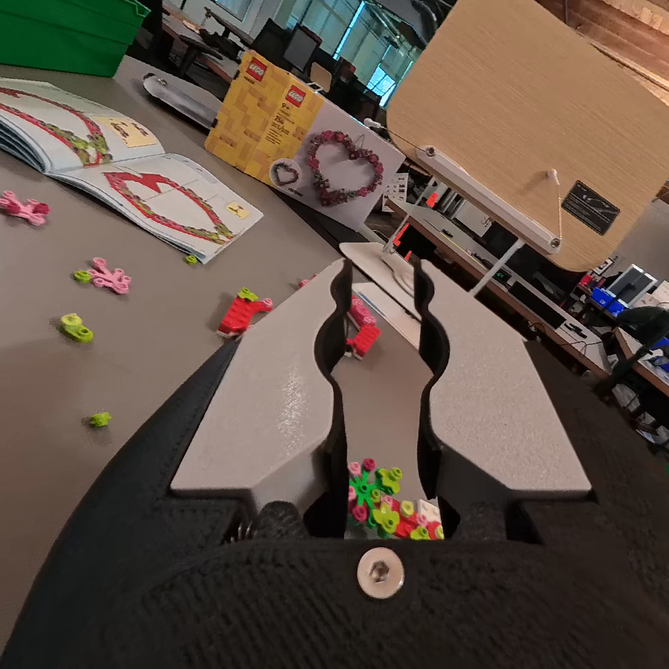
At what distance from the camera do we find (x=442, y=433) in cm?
7.2

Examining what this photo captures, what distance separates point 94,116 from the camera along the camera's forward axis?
15.36 inches

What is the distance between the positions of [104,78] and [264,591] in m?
0.675

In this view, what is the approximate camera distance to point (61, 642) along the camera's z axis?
0.056 m

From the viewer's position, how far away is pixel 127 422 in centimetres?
19.9

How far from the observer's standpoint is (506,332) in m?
0.093

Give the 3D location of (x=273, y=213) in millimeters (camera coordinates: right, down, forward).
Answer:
(-72, -153, 496)

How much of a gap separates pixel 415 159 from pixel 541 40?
208 mm

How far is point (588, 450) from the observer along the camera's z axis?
66mm

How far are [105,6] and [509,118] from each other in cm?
48.4

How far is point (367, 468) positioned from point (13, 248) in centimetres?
23.4

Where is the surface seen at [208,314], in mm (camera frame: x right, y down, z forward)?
(-84, -16, 286)

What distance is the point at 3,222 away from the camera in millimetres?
254

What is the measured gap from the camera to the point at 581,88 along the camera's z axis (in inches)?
16.79

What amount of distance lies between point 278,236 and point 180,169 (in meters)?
0.118

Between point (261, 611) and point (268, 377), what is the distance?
0.045 m

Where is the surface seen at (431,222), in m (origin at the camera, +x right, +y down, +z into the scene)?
(0.495, -0.566, 1.895)

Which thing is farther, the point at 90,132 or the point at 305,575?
the point at 90,132

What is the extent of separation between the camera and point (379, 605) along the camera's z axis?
50 millimetres
